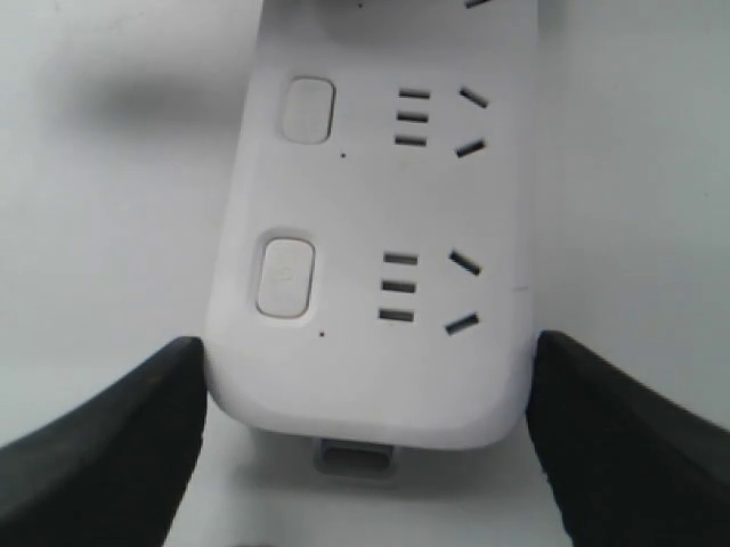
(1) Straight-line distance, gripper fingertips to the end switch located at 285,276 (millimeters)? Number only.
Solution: 33
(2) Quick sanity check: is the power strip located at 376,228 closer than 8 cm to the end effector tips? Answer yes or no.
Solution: yes
